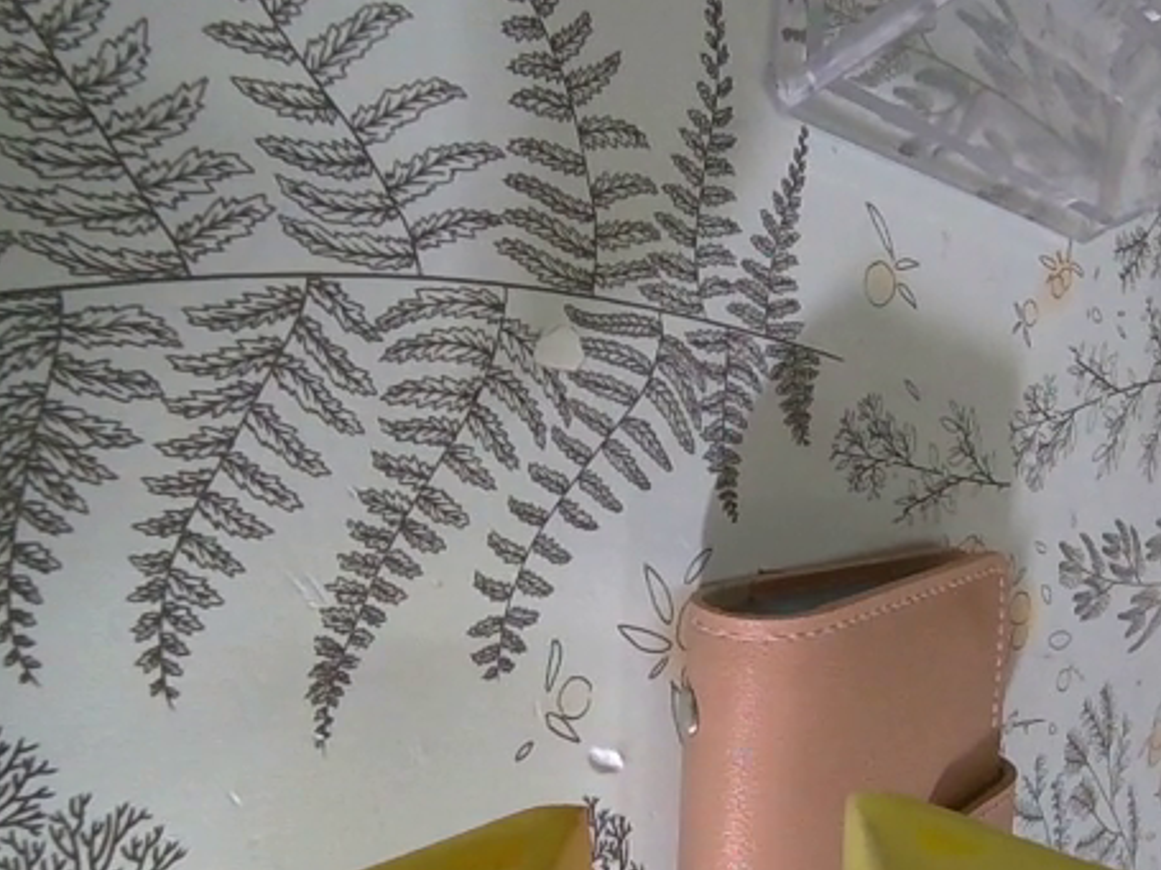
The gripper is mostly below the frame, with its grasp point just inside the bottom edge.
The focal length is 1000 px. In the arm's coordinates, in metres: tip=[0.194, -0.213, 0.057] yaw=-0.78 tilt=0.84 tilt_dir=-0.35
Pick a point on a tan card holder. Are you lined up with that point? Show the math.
Tan card holder: pixel (840, 679)
Where the gripper would land if lowered vertically: (466, 727)
Offset right in the image: about 0.047 m
Offset up in the image: about -0.001 m
Image right, in the arm's axes = (cos(yaw), sin(yaw)) = (cos(-0.78), sin(-0.78)) = (0.711, -0.703)
Image up, in the arm's axes = (-sin(yaw), cos(yaw)) = (0.703, 0.711)
Move = offset right * image right + offset up * image up = 0.047 * (0.711, -0.703) + (-0.001) * (0.703, 0.711) = (0.033, -0.034) m
Target = tip + move = (0.194, -0.213) + (0.033, -0.034) = (0.227, -0.247) m
Distance to move = sqrt(0.033^2 + (-0.034)^2) = 0.047 m
Lined up (within 0.02 m)? 0.047 >= 0.02, so no
